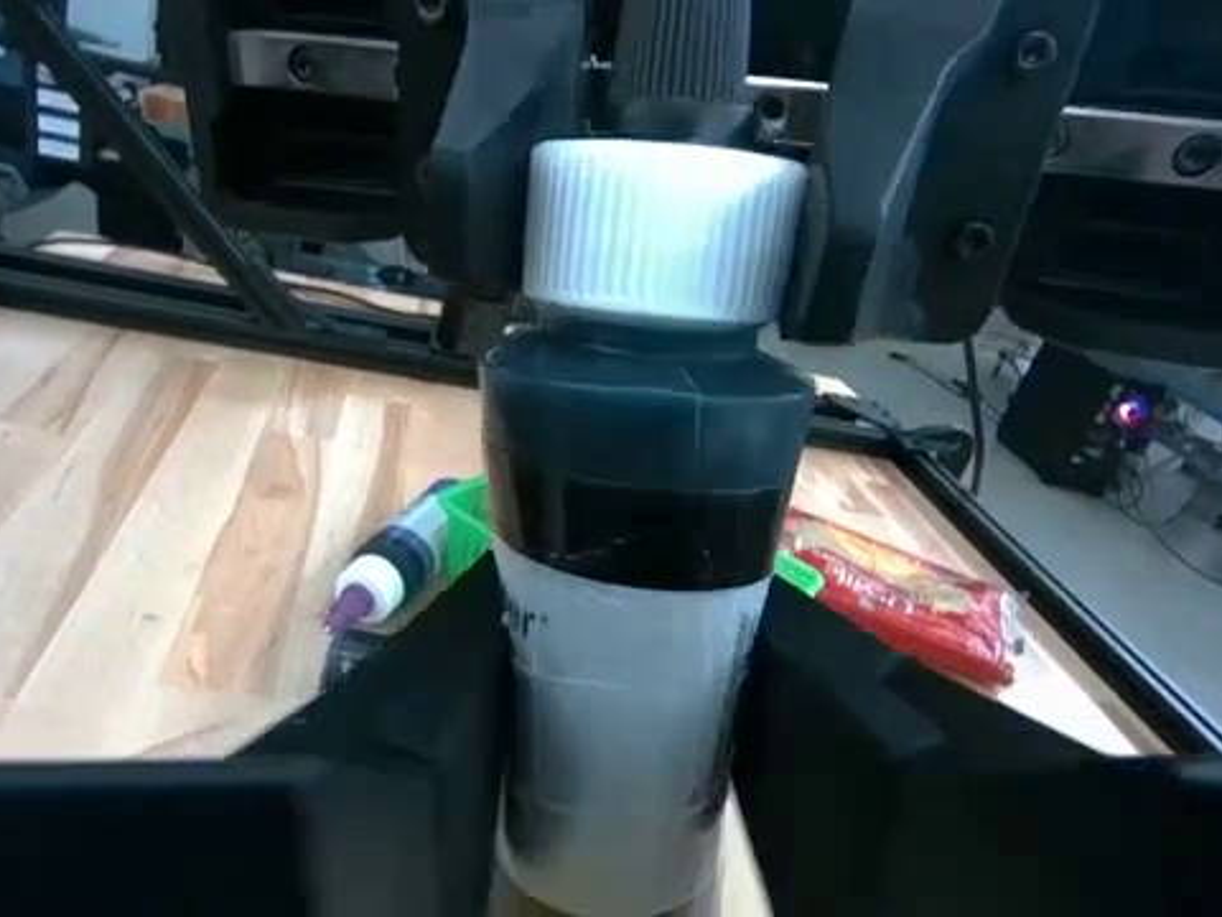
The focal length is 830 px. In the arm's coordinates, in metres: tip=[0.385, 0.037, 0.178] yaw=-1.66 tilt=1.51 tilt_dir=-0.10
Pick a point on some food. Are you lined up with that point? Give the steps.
Food: pixel (943, 615)
Spot straight below the gripper: below the image
Offset right in the image ≈ 0.244 m
Offset up in the image ≈ 0.290 m
Image right, in the arm's axes = (cos(yaw), sin(yaw)) = (cos(-1.66), sin(-1.66)) = (-0.089, -0.996)
Image up, in the arm's axes = (-sin(yaw), cos(yaw)) = (0.996, -0.089)
Move = offset right · image right + offset up · image up = 0.244 · (-0.089, -0.996) + 0.290 · (0.996, -0.089) = (0.267, -0.269) m
New position = tip + move = (0.385, 0.037) + (0.267, -0.269) = (0.652, -0.232) m
Distance to move = √(0.267² + (-0.269)²) = 0.379 m
Lined up (within 0.02 m)? 0.379 ≥ 0.02, so no
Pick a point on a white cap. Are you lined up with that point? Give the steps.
White cap: pixel (660, 217)
Spot straight below the gripper: below the image
Offset right in the image ≈ -0.009 m
Offset up in the image ≈ -0.019 m (measured in the arm's xy plane; from this camera angle, the point appears above the landing spot)
Image right, in the arm's axes = (cos(yaw), sin(yaw)) = (cos(-1.66), sin(-1.66)) = (-0.089, -0.996)
Image up, in the arm's axes = (-sin(yaw), cos(yaw)) = (0.996, -0.089)
Move = offset right · image right + offset up · image up = -0.009 · (-0.089, -0.996) + (-0.019) · (0.996, -0.089) = (-0.018, 0.011) m
New position = tip + move = (0.385, 0.037) + (-0.018, 0.011) = (0.367, 0.048) m
Distance to move = √((-0.018)² + 0.011²) = 0.021 m
Lined up (within 0.02 m)? 0.021 ≥ 0.02, so no
